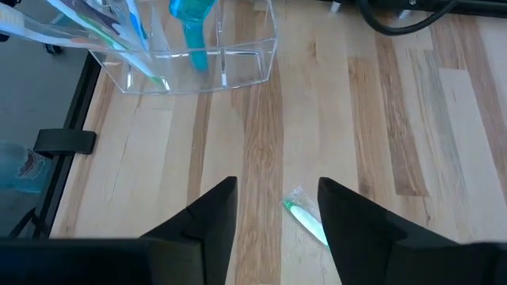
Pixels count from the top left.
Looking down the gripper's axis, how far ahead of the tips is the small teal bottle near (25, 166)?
6.0 inches.
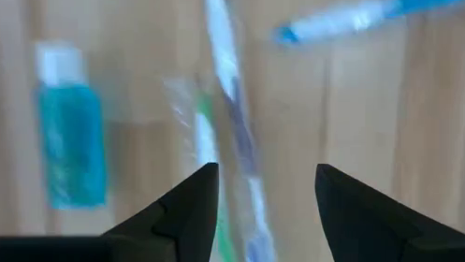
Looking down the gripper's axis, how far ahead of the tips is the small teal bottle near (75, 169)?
2.0 inches.
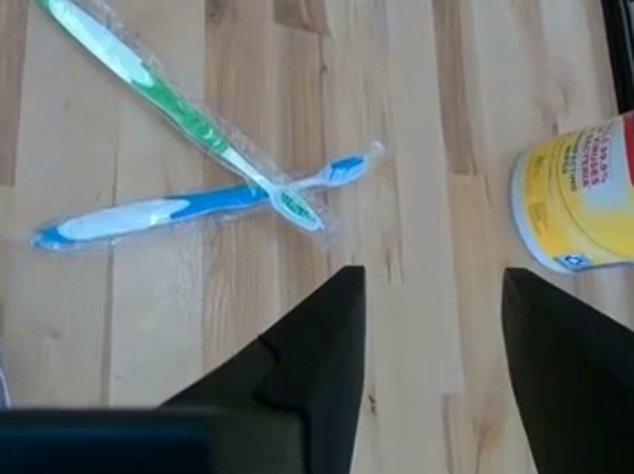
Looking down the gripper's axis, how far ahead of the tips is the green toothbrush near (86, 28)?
8.1 inches.
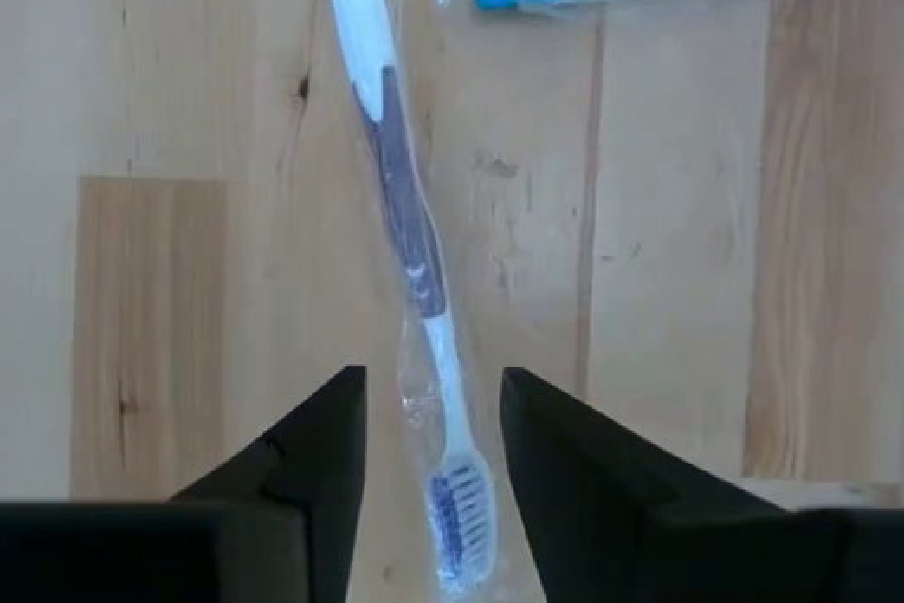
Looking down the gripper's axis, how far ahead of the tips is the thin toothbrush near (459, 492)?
0.9 inches.
